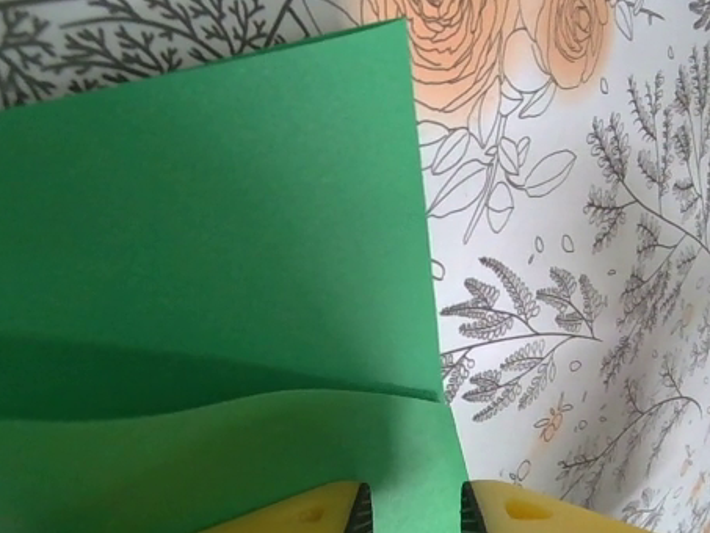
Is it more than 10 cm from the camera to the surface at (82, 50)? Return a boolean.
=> false
